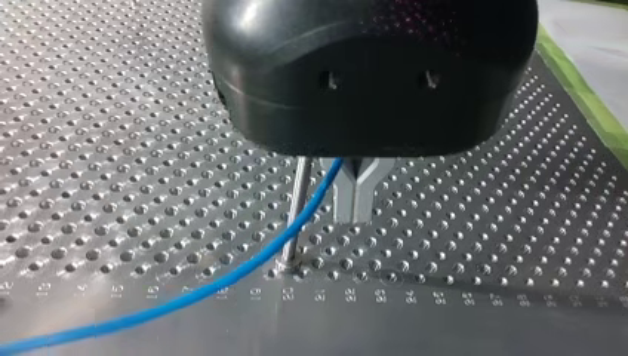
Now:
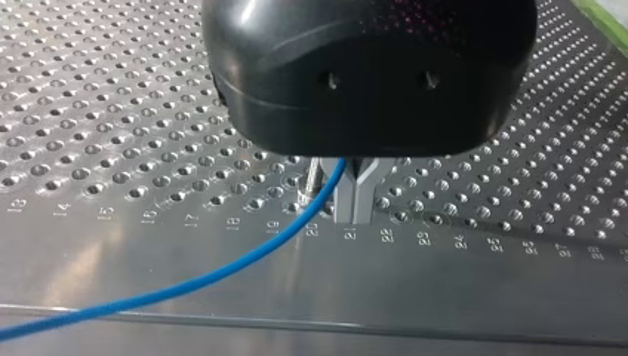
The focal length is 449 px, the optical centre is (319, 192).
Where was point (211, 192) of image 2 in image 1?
[203, 263]
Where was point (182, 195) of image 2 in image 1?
[179, 269]
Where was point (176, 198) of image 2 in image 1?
[174, 271]
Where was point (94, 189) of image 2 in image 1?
[104, 267]
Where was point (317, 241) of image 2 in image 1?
[292, 304]
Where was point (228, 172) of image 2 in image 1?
[217, 244]
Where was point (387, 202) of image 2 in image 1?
[351, 263]
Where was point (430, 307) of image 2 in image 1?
out of view
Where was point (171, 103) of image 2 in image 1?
[165, 177]
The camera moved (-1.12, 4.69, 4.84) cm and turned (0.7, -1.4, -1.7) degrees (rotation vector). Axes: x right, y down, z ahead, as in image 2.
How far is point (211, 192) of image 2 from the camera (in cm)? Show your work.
Same point in image 1: (203, 263)
Lens distortion: small
With the camera's turn undone = (203, 263) rotated by (-0.7, 1.4, 1.7) degrees = (212, 265)
Parallax in y = 265 - 192 = 73 px
Pixels from centre = 265 - 192 = 73 px
Depth = (focal length * move down - pixels from centre * move ahead) / parallax = (449 * 4.69 - 73 * 4.84) / 73 = (2105.81 - 353.32) / 73 = 1752.49 / 73 = 24.0 cm
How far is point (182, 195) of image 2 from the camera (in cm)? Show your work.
Same point in image 1: (179, 269)
Lens distortion: small
With the camera's turn undone = (179, 269) rotated by (-0.7, 1.4, 1.7) degrees = (188, 270)
Parallax in y = 270 - 195 = 75 px
Pixels from centre = 270 - 192 = 78 px
Depth = (focal length * move down - pixels from centre * move ahead) / parallax = (449 * 4.69 - 78 * 4.84) / 75 = (2105.81 - 377.52) / 75 = 1728.29 / 75 = 23.0 cm
